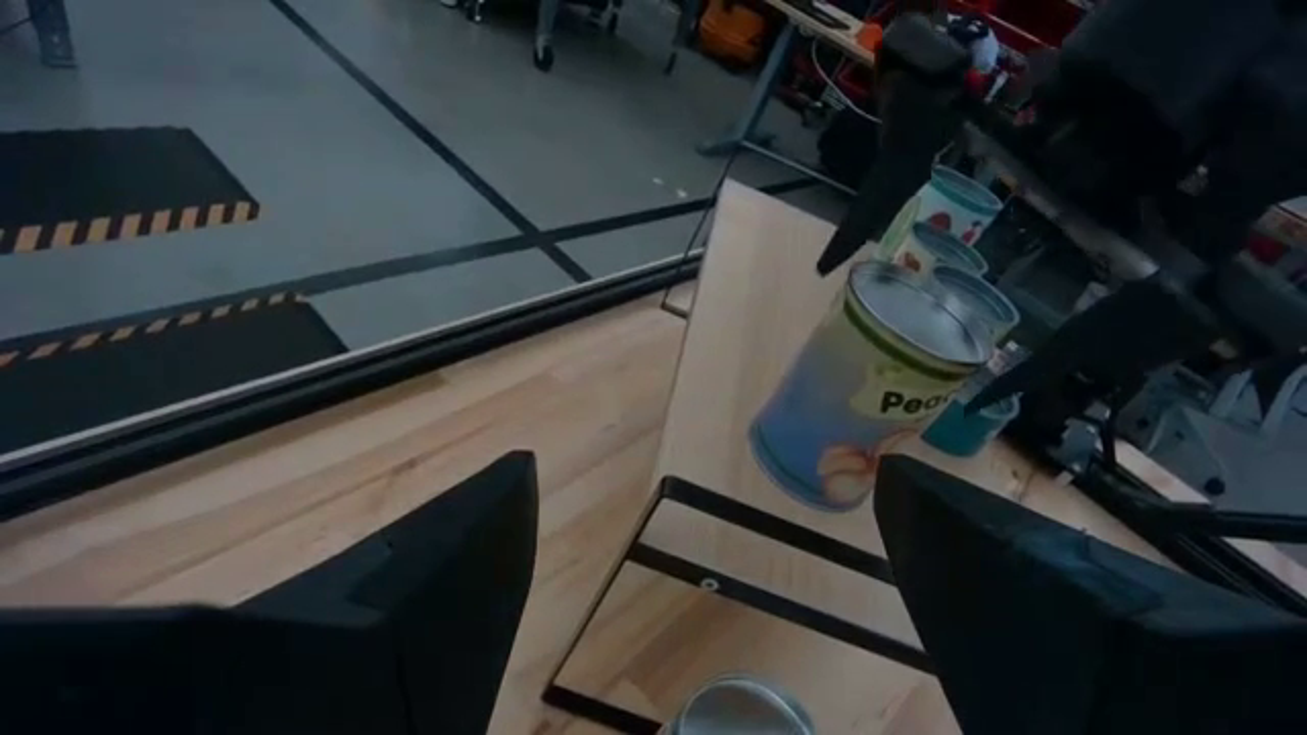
How much jaw opening does the can at [895, 348] require? I need it in centimeters. Tell me briefly. -> Something like 5.6 cm.
The can at [895, 348] — real length? I need it in centimeters. Tell me briefly. -> About 10.9 cm.
